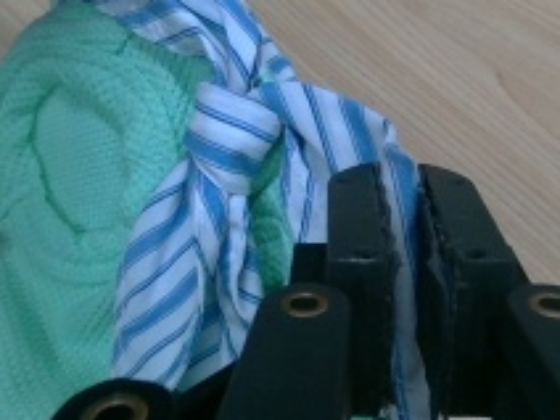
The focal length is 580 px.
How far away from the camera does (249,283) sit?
10.8cm

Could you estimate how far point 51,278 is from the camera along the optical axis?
160mm

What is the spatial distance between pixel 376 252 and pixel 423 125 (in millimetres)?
138

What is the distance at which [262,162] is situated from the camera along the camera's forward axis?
0.346 ft

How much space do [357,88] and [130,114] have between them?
4.28 inches

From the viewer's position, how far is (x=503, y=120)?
0.200 meters

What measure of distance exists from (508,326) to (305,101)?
49mm

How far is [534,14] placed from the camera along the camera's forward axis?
22.0 centimetres

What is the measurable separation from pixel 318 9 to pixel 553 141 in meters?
0.106

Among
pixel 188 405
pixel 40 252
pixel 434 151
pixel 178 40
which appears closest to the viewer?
pixel 188 405

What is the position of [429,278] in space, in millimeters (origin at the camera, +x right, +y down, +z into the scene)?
(22, 10, 82)

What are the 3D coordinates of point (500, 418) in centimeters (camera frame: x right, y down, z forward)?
(2.9, 2.8, 7.5)

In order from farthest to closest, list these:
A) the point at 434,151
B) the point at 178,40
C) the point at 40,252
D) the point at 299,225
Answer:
the point at 434,151
the point at 40,252
the point at 178,40
the point at 299,225

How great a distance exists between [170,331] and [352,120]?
4.7 centimetres

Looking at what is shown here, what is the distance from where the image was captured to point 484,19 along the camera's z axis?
0.221 m

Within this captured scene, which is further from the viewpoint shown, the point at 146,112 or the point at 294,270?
the point at 146,112

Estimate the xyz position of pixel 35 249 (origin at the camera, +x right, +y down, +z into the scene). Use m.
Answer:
(-0.065, 0.010, 0.164)

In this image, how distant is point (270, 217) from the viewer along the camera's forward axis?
108 millimetres

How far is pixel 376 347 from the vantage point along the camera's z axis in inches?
3.01

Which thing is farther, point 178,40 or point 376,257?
point 178,40

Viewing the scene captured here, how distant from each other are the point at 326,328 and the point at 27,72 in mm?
106

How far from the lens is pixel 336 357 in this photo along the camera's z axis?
61 mm
